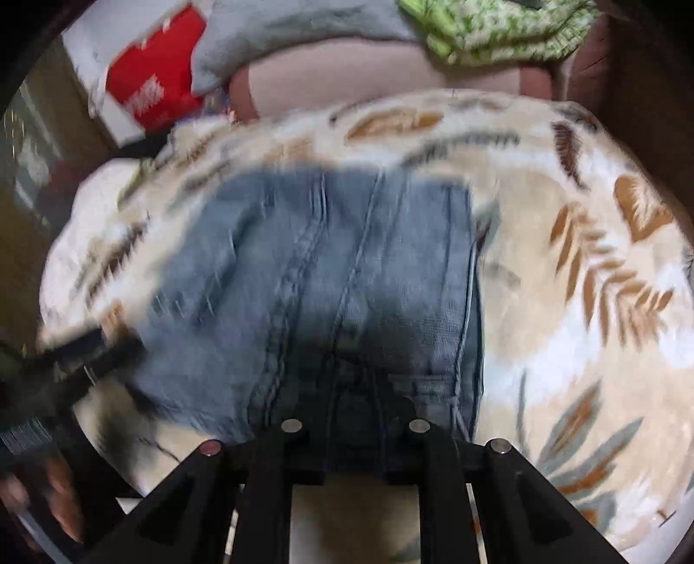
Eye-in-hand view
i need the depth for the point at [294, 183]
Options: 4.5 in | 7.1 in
7.1 in
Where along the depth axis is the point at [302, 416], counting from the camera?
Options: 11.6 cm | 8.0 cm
8.0 cm
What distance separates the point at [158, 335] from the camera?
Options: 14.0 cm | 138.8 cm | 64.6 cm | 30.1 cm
14.0 cm
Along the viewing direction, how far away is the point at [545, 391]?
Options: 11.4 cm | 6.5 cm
11.4 cm
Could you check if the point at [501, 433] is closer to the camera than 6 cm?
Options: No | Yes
No
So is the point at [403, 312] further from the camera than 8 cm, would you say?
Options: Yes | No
Yes
